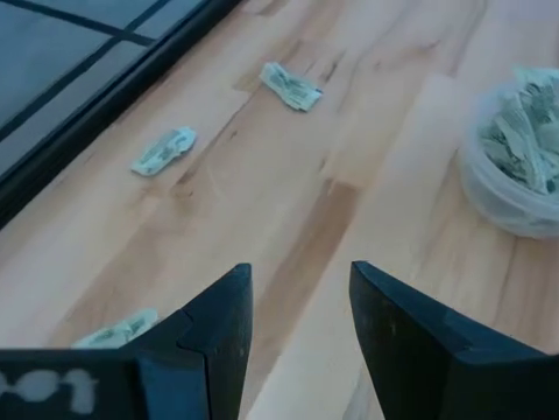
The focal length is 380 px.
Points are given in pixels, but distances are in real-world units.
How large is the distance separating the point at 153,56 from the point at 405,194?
0.262 metres

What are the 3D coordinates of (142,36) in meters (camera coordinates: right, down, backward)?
(-0.701, -0.885, -1.912)

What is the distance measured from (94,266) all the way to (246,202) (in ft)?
0.366

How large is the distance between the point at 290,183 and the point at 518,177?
0.468ft

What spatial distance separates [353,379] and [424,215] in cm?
11.9

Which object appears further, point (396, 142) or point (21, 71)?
point (21, 71)

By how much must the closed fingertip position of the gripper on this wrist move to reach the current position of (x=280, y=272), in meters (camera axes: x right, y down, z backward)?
(-0.007, 0.019, -0.130)

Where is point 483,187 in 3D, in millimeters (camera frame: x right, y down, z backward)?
(122, -13, -227)

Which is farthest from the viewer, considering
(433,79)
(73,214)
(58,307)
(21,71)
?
(21,71)

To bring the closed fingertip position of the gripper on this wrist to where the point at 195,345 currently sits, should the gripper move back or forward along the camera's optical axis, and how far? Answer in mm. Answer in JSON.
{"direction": "back", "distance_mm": 49}

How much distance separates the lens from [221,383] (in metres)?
0.067

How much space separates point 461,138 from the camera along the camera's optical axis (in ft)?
0.965

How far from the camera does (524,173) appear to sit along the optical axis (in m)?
0.213

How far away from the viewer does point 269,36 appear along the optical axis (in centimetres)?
38.6

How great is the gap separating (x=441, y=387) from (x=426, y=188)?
0.227 meters

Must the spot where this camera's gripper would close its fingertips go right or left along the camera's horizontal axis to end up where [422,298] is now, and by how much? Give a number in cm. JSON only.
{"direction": "right", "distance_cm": 2.3}

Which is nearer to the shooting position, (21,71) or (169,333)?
(169,333)

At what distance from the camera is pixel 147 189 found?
0.284 m

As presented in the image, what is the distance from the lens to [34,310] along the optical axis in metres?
0.235

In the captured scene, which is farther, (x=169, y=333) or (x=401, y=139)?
(x=401, y=139)

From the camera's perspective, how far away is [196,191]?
0.280 meters

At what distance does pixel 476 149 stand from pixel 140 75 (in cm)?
28.5

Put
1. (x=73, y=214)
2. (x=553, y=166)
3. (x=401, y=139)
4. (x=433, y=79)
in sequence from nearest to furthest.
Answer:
(x=553, y=166) → (x=73, y=214) → (x=401, y=139) → (x=433, y=79)

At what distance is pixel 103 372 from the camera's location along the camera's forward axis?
34 millimetres

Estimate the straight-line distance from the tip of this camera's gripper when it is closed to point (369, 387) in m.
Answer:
0.123

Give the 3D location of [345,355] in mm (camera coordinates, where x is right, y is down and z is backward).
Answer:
(36, 81, -209)

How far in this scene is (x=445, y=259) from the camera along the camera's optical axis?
238 millimetres
